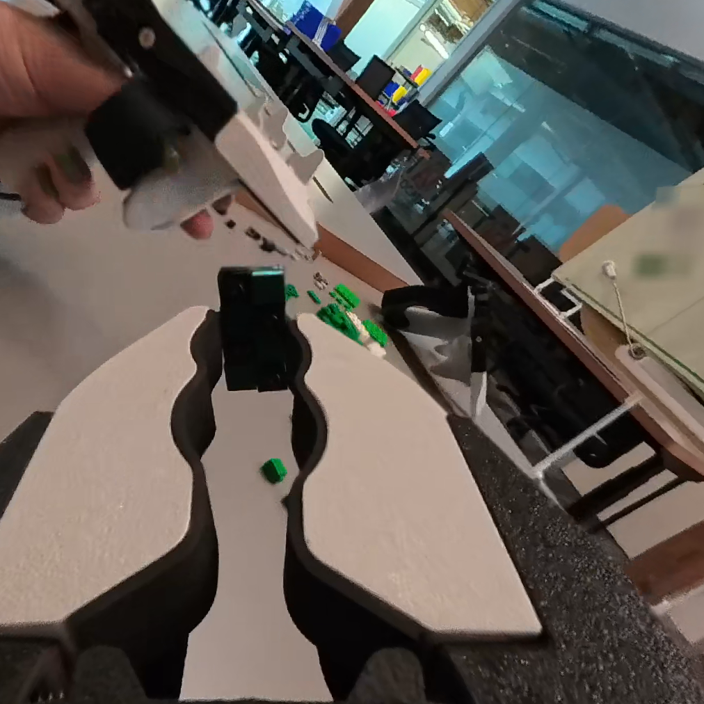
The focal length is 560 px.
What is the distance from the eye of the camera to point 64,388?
0.23 meters

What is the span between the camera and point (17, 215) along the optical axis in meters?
0.28

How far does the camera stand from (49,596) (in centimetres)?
6.0

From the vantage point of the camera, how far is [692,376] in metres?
0.47

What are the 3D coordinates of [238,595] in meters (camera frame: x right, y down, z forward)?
(-0.048, 0.100, 0.224)

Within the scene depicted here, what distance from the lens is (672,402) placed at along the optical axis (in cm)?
48.0

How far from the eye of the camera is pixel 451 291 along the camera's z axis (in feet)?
2.19

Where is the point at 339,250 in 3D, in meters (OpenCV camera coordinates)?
(-0.024, -0.128, 0.711)

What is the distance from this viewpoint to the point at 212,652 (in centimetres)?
19.5

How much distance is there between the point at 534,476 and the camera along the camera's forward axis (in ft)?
1.91

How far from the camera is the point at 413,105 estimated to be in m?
4.10

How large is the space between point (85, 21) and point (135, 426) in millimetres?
168

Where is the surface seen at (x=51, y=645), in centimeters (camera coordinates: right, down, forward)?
(-3.3, 3.2, 5.6)
